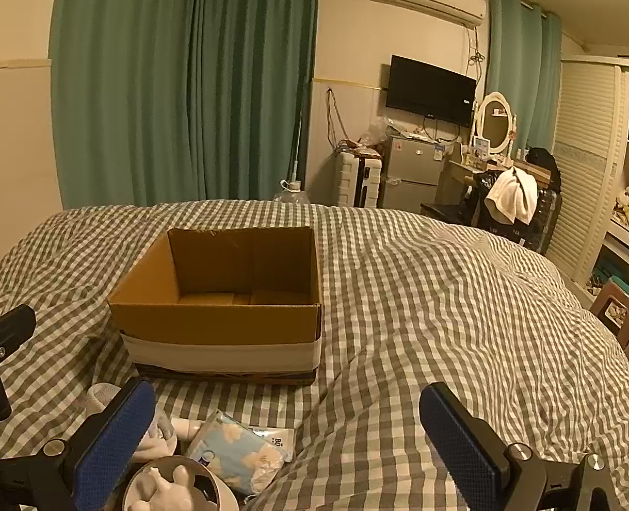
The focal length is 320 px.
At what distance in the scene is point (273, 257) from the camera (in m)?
0.438

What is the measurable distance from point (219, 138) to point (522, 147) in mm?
2309

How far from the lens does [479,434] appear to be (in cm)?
6.8

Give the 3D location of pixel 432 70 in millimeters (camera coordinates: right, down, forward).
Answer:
(917, -1433, 2012)

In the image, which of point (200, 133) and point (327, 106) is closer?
point (200, 133)

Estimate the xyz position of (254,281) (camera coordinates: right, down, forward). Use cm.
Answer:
(-8.6, 3.7, 44.9)

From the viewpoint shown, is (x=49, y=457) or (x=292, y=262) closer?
(x=49, y=457)

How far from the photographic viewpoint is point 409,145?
1992 mm

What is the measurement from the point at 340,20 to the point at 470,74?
1090mm

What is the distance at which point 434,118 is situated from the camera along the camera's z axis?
218.7cm

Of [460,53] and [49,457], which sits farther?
[460,53]

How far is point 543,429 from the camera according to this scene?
0.243 m

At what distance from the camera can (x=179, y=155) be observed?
1394mm

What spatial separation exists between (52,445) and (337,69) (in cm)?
257.0

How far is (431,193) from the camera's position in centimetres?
209.9

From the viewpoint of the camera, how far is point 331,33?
2014 mm

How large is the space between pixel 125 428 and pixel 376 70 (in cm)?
256.0

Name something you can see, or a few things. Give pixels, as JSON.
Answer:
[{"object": "checked bed", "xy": [444, 315]}, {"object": "light blue tissue pack", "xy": [238, 451]}]
